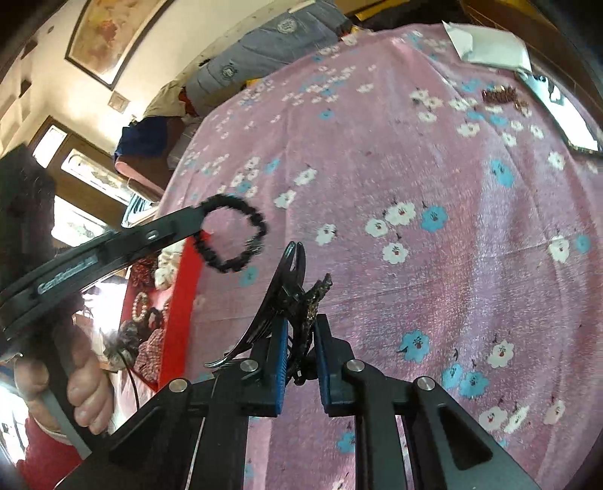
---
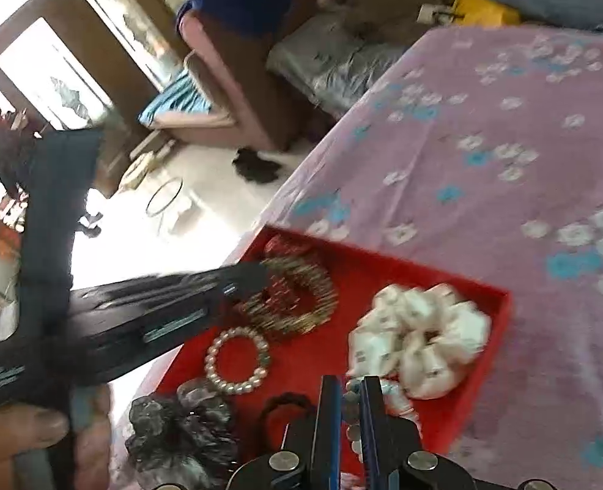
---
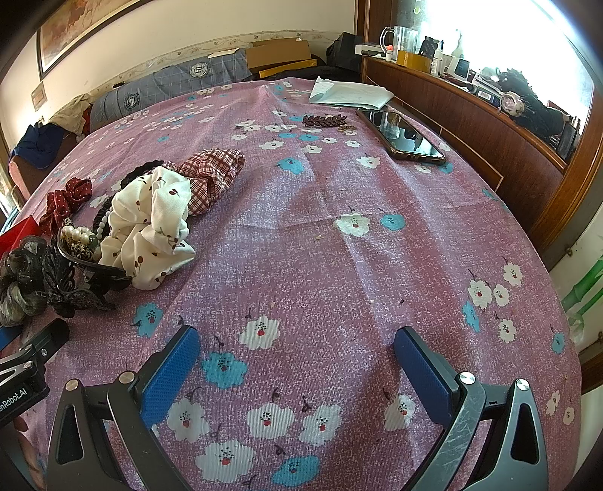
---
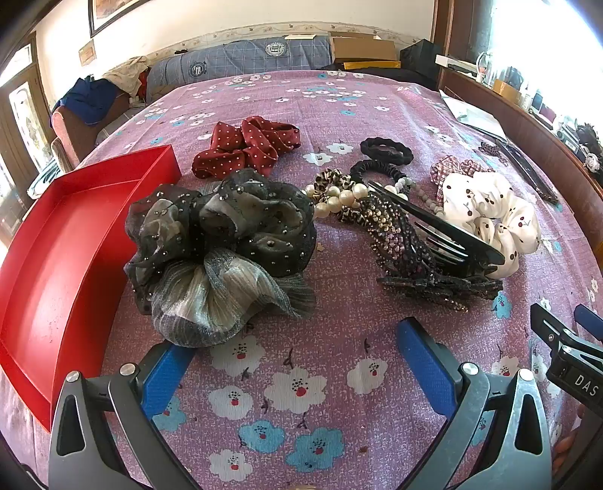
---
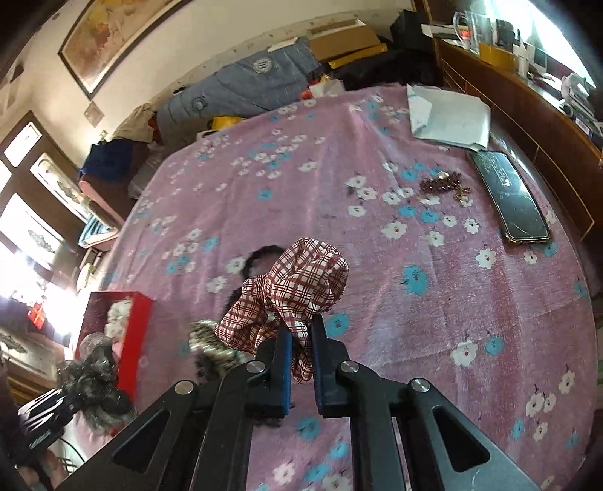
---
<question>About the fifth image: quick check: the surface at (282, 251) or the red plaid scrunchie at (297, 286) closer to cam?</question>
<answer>the red plaid scrunchie at (297, 286)</answer>
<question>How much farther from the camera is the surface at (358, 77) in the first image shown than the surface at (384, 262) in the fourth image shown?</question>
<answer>14.9 centimetres</answer>
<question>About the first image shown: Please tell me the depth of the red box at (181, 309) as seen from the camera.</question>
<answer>26.6 centimetres</answer>
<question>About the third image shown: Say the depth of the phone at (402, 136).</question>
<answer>24.7 centimetres</answer>
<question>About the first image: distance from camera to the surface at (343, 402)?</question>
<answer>6.4 centimetres</answer>
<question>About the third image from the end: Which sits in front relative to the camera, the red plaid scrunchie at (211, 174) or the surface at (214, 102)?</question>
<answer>the red plaid scrunchie at (211, 174)</answer>
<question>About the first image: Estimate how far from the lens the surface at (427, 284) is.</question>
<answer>14.8 centimetres</answer>
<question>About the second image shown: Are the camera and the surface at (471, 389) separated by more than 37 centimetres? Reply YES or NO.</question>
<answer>NO</answer>
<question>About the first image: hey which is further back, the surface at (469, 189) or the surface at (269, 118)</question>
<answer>the surface at (269, 118)</answer>
